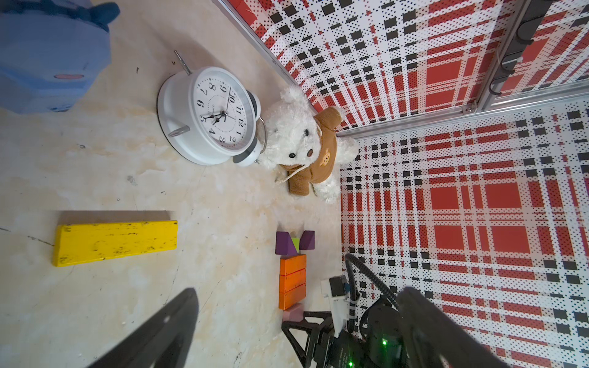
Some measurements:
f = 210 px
Q: Keeping the teddy bear visible while masking the alarm clock, from which side of the image should a card slide in: left or right?
A: left
Q: Suppose the teddy bear and the alarm clock swapped positions. From the camera's view, which side of the teddy bear would the alarm clock sit on, left or right?
A: right
Q: Of the statements the alarm clock is nearer or the teddy bear is nearer, regarding closeness to the lens, which one is an error?
A: the teddy bear is nearer
Q: After exchanging the positions of the alarm clock and the teddy bear, would the camera see the teddy bear as the nearer of the two?
A: yes
